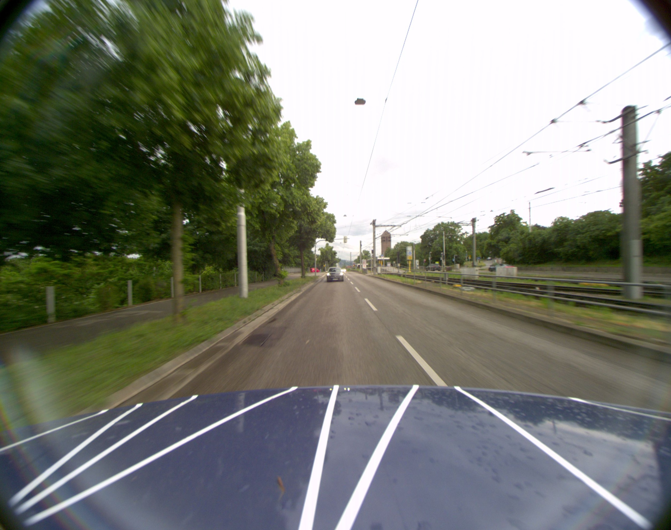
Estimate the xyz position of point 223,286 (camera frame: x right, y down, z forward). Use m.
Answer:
(-8.53, 1.40, 17.77)

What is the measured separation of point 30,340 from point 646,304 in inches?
737

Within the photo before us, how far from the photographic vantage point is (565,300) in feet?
32.7

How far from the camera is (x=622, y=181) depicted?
30.0ft

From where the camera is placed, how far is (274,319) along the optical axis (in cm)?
784

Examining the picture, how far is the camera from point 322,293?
14.2 m

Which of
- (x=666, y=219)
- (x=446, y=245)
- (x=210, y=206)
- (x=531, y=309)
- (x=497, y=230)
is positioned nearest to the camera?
(x=210, y=206)

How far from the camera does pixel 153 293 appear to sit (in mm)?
11382

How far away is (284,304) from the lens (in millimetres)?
10067

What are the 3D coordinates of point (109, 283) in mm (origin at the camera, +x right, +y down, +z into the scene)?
(-18600, 1268, 19309)

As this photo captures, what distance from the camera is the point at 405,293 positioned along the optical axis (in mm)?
13173

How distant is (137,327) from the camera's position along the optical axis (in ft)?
19.5

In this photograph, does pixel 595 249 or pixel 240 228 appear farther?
pixel 595 249

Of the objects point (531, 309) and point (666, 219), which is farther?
point (666, 219)

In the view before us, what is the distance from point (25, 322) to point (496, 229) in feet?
215

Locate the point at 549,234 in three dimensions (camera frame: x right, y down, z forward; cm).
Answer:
(2872, -446, 3178)

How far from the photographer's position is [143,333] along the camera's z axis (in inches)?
222

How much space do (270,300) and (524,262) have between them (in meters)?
43.5

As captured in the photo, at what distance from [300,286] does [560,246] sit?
35.9m

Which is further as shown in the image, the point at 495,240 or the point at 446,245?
the point at 446,245

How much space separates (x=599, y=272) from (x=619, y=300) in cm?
2351

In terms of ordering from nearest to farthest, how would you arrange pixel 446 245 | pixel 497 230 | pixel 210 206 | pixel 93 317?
pixel 210 206, pixel 93 317, pixel 497 230, pixel 446 245

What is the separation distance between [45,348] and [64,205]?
384cm
